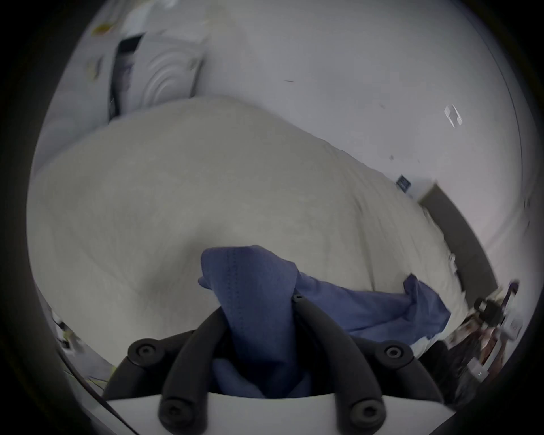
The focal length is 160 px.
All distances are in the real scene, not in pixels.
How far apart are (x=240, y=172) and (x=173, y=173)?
13.9 cm

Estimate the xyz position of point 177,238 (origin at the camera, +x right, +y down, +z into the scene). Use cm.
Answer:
(-12.7, 2.7, 19.2)

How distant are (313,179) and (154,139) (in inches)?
17.34

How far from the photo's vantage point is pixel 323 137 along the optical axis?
3.391 ft

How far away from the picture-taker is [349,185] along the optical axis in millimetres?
533

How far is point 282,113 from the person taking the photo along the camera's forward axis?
37.54 inches

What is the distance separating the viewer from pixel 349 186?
53.2cm

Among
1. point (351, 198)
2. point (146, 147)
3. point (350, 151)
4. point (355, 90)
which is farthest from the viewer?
point (350, 151)

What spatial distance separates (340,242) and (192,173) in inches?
12.79

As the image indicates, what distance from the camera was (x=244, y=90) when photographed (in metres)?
0.86

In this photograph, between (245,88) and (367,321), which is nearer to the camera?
(367,321)

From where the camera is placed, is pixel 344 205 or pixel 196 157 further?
pixel 344 205

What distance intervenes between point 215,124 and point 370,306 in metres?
0.63

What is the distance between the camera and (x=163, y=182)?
235mm

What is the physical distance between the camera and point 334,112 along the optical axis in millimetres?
898

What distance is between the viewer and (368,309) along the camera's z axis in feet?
0.68

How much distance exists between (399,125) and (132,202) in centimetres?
151.9

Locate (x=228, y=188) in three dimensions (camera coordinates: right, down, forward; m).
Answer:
(-0.081, -0.054, 0.288)

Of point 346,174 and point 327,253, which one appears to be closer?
point 327,253

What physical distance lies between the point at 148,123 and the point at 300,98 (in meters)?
0.92

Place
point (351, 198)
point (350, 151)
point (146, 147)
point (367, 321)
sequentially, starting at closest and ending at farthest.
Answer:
point (367, 321) → point (146, 147) → point (351, 198) → point (350, 151)

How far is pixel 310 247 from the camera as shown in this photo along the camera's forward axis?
27.3 centimetres

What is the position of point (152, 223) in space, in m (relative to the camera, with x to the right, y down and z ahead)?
(-0.170, 0.007, 0.187)
